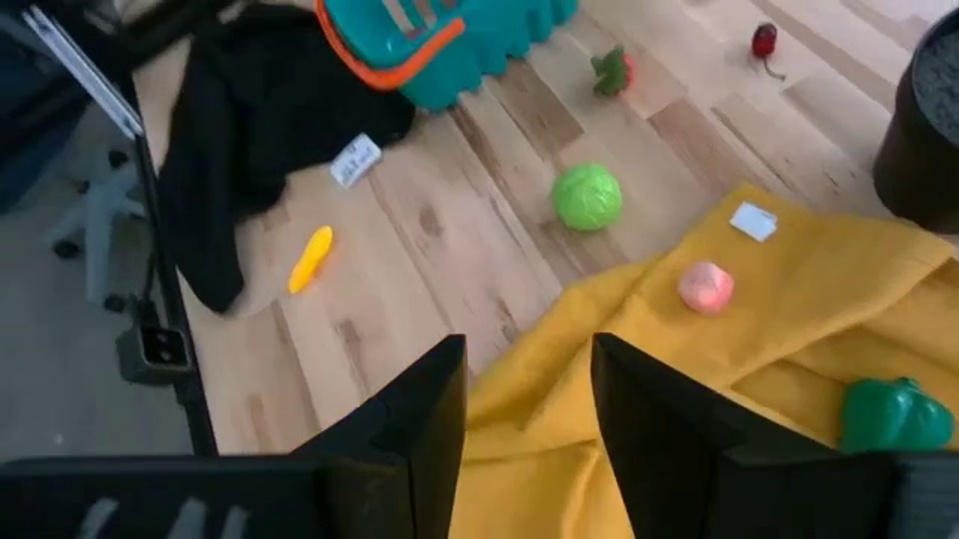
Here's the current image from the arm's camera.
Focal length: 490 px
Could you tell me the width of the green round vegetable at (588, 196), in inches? Probably around 1.8 inches.
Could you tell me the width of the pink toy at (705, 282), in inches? Probably around 1.2 inches.
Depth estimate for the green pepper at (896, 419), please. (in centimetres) It's roughly 25.3 centimetres from the lens.
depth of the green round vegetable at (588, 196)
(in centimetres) Looks like 34.9 centimetres.
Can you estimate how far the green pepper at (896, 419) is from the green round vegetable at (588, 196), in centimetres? 21.7 centimetres
